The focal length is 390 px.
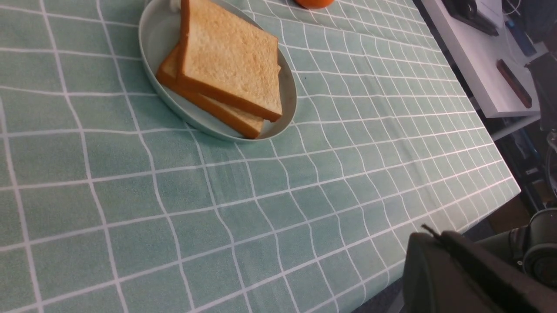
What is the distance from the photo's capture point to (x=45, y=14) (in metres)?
0.327

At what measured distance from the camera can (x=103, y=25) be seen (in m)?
0.358

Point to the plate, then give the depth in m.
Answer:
[156, 39], 0.385 m

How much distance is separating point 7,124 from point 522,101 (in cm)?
127.2

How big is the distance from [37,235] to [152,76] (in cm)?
15.9

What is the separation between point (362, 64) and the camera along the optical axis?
0.641 meters

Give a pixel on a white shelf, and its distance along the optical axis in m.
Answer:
(479, 56), 1.089 m

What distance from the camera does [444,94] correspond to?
80.5cm

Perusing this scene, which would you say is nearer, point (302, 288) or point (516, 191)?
point (302, 288)

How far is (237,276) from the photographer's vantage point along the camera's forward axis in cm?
33.1

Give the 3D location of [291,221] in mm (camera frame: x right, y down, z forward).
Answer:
(11, 61, 396)

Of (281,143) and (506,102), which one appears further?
(506,102)

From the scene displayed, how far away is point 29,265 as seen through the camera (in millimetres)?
244

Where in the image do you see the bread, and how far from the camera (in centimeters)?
[226,65], 39.0 centimeters

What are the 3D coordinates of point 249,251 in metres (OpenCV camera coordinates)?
(-0.028, 0.080, 0.349)

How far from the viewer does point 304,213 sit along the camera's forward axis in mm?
412

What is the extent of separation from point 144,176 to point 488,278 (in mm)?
276

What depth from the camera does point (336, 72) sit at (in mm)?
580

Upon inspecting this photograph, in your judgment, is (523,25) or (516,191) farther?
(523,25)

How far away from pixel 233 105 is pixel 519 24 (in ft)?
5.473
